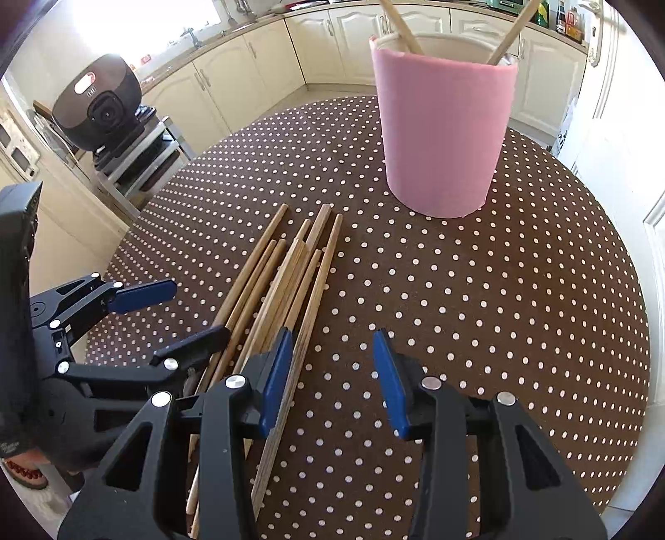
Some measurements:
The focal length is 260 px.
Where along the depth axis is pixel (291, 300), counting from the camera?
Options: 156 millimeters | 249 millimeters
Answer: 156 millimeters
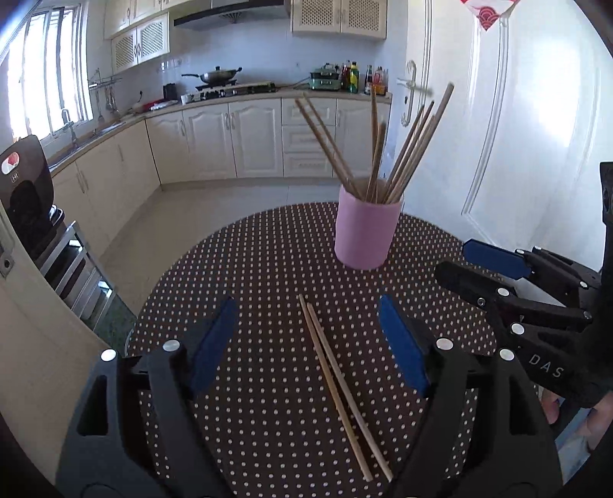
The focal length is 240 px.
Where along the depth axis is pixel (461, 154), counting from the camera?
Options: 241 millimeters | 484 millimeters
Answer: 484 millimeters
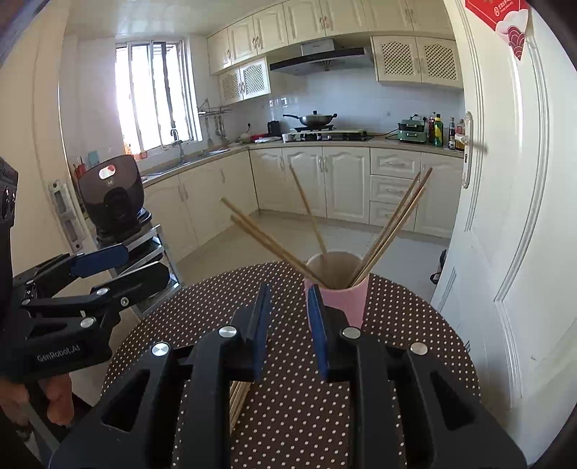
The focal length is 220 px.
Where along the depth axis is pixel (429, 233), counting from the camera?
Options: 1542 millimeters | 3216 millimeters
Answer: 1542 millimeters
